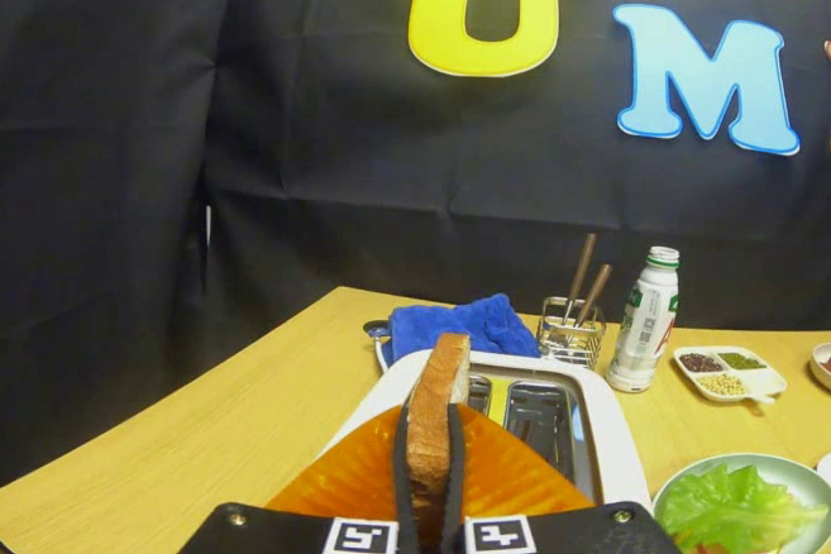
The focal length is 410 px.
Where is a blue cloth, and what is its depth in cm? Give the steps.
Position in the image: (486, 320)
Edges: (390, 332), (524, 324)
Size in the image = √((524 − 390)² + (332 − 324)²) = 134 px
Real size ≈ 16.3 cm
Depth = focal length × real size ÷ size in the image = 410 × 16.3 ÷ 134 = 49.9 cm
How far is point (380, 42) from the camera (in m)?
0.710
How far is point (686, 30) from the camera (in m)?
0.562
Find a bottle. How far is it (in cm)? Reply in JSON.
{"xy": [654, 297], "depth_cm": 42.3}
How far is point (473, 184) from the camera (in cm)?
70.9
